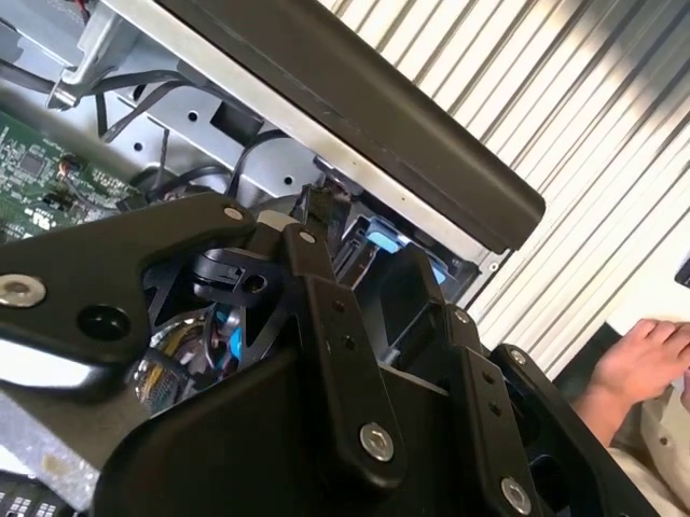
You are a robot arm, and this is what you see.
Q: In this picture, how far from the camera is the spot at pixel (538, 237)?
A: Approximately 41.0 centimetres.
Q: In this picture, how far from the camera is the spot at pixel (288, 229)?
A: Approximately 11.4 centimetres.
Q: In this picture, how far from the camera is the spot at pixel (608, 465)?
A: Approximately 8.8 centimetres.
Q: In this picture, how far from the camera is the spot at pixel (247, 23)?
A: Approximately 15.4 centimetres.
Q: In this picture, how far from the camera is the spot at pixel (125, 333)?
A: Approximately 6.4 centimetres.
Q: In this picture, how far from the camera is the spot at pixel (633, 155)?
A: Approximately 40.1 centimetres.
